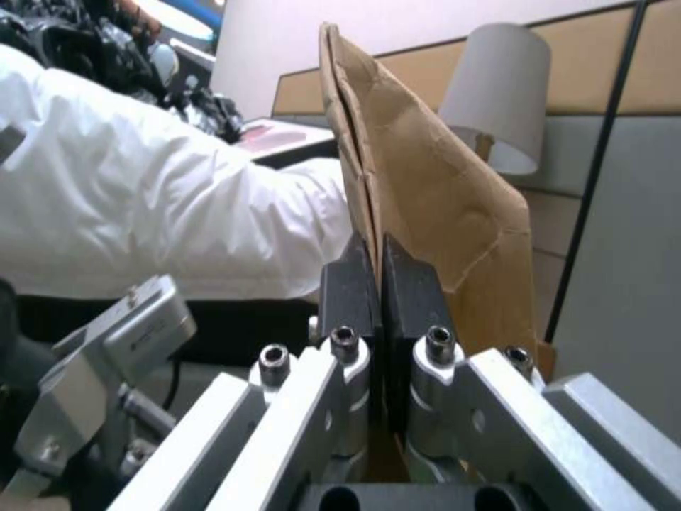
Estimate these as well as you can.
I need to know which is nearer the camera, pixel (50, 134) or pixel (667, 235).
pixel (50, 134)
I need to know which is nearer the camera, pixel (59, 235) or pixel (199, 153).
pixel (59, 235)
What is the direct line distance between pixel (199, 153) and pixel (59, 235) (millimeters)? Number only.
243
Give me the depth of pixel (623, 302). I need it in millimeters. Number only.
738
